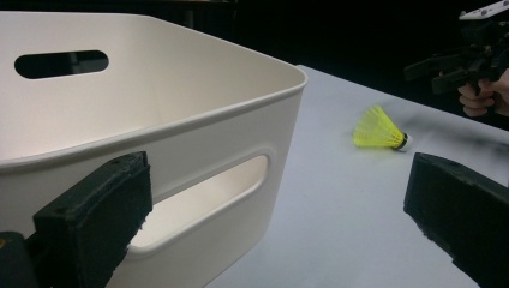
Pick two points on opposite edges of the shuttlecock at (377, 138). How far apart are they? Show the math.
Real size ≈ 5.1 cm
Edges: (368, 148), (393, 123)
Apparent size = √((393 - 368)² + (148 - 123)²) = 35 px
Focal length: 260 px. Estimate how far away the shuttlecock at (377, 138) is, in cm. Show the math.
Depth = focal length · real size / apparent size = 260 · 5.1 / 35 = 37.9 cm
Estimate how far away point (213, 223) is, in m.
0.155
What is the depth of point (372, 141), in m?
0.374
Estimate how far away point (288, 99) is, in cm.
15.0
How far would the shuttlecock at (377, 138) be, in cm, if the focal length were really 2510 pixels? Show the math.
Depth = focal length · real size / apparent size = 2510 · 5.1 / 35 = 365.7 cm
